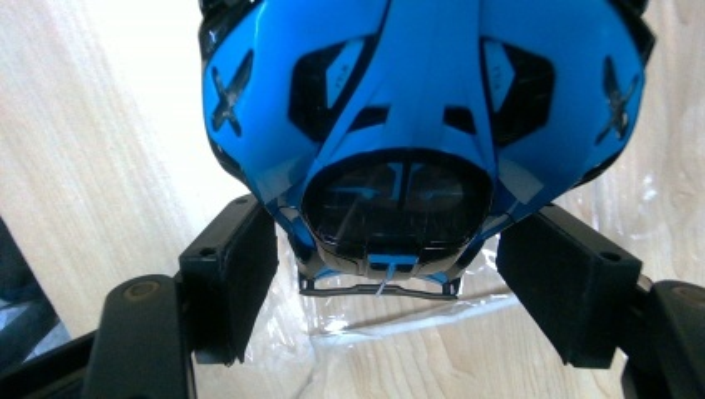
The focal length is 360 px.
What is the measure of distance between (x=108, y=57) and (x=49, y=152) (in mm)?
66

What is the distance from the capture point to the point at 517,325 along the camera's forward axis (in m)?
0.252

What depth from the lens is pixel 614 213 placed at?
0.233 m

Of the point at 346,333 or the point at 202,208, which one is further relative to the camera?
the point at 346,333

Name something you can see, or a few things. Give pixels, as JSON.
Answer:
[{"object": "blue toy car", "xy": [424, 107]}]

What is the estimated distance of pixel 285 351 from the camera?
0.250 metres

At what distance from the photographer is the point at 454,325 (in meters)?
0.250

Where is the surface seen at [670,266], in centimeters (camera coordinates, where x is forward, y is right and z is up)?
(24.6, 21.9, -4.7)

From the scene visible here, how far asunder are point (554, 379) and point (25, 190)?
14.73 inches

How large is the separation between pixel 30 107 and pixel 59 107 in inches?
0.59

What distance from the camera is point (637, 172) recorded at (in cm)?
22.6

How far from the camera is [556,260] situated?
0.251 feet

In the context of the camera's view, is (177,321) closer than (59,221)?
Yes

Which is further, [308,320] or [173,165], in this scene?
[308,320]

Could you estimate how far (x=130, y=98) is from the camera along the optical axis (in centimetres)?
19.9

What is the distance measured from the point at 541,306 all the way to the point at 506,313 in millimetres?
187

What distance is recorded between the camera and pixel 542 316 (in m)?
0.082

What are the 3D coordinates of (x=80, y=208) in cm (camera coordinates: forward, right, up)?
(21.5, -16.3, -0.6)
